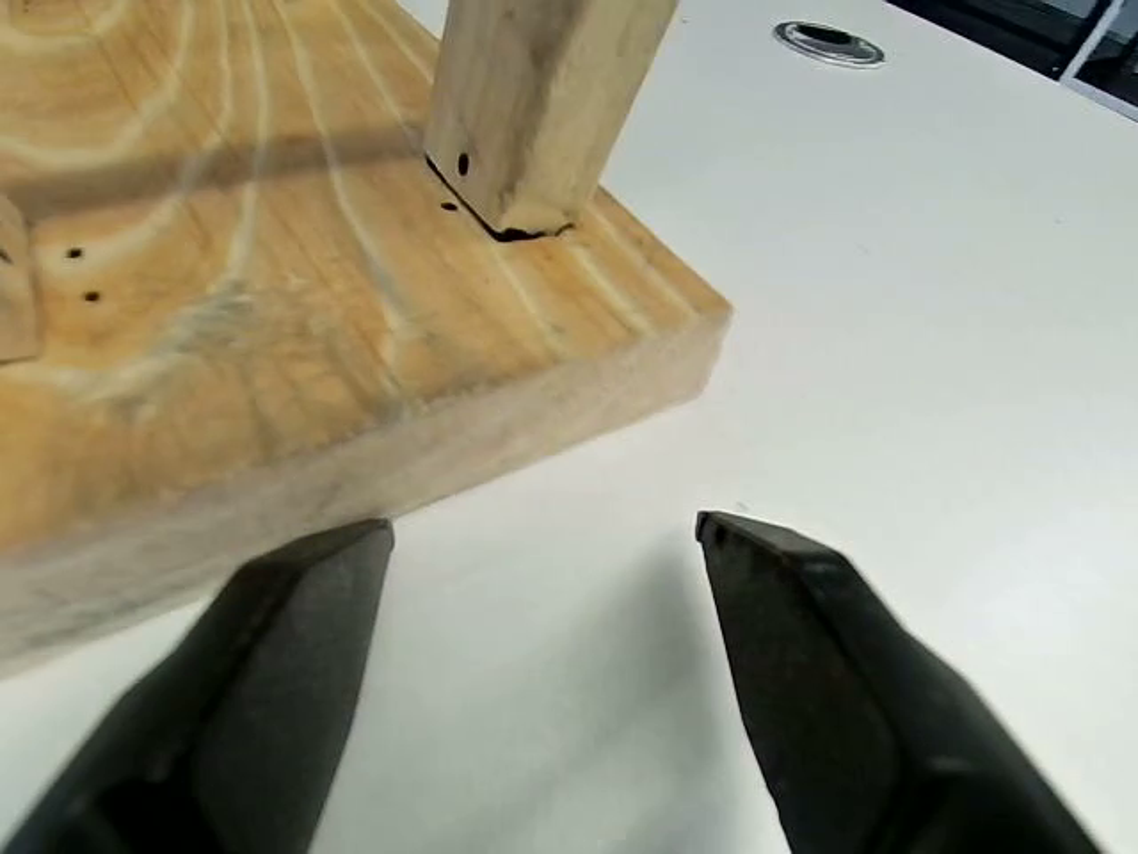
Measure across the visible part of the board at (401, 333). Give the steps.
Real size ≈ 13.5 cm
Opposite edges: (43, 333), (721, 333)
Size in the image = 721 − 43 = 678 px
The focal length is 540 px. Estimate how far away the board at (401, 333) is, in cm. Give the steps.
Depth = focal length × real size ÷ size in the image = 540 × 13.5 ÷ 678 = 10.8 cm
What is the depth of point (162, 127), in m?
0.140
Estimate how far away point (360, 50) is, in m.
0.184
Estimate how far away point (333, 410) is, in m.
0.092
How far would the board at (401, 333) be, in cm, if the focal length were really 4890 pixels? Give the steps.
Depth = focal length × real size ÷ size in the image = 4890 × 13.5 ÷ 678 = 97.4 cm
